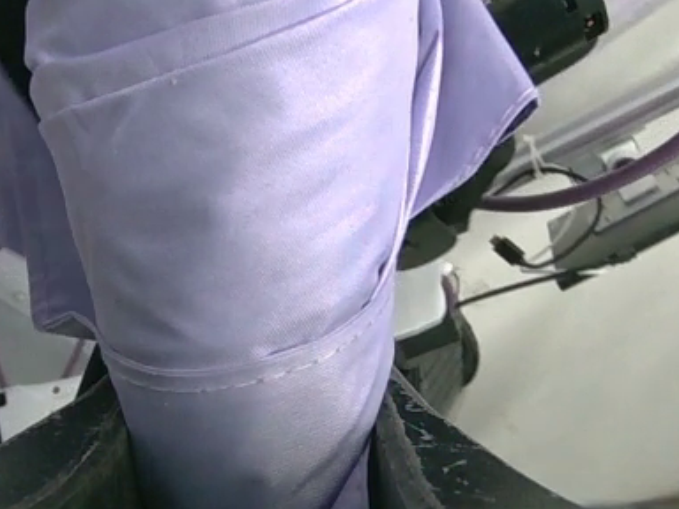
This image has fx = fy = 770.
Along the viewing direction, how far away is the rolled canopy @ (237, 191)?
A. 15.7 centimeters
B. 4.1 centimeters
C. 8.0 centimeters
C
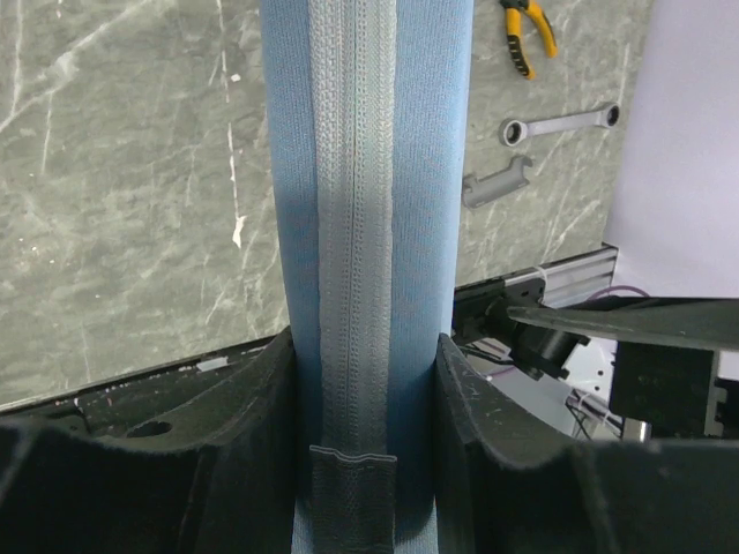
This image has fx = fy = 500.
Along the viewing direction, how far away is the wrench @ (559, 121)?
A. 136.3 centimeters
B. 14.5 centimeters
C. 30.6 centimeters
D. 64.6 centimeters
D
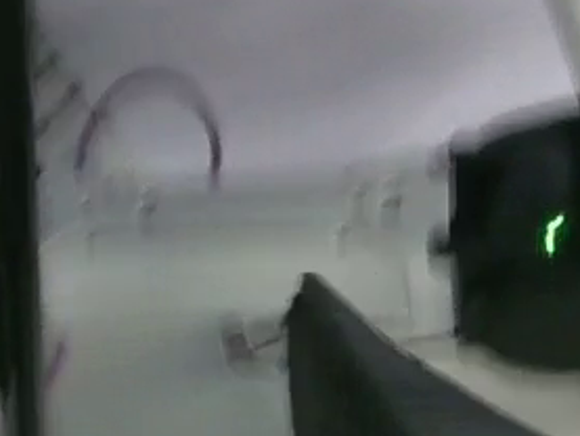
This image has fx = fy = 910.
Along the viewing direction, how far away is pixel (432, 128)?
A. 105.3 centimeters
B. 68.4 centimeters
B
